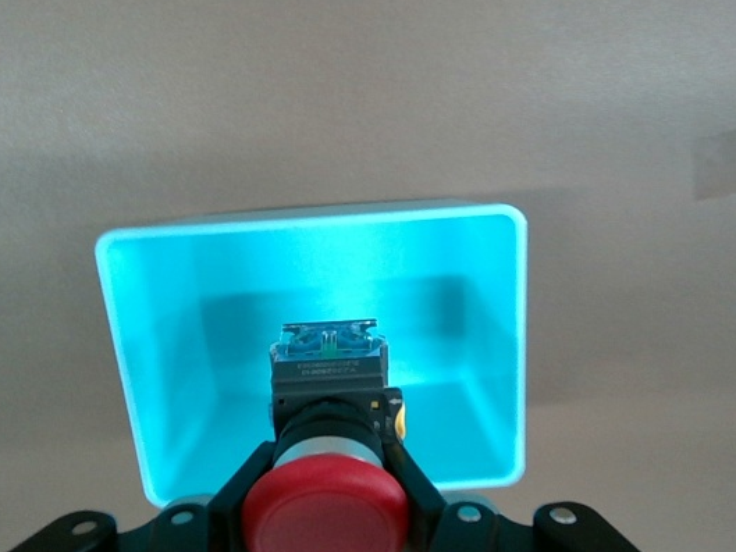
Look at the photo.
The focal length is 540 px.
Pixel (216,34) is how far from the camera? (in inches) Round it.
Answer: 9 inches
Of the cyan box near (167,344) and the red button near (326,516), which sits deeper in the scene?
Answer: the cyan box
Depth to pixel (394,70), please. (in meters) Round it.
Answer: 0.23 meters
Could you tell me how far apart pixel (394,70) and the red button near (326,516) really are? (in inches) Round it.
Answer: 7 inches
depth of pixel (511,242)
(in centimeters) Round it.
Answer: 20 centimeters
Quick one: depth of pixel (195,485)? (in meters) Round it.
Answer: 0.23 meters
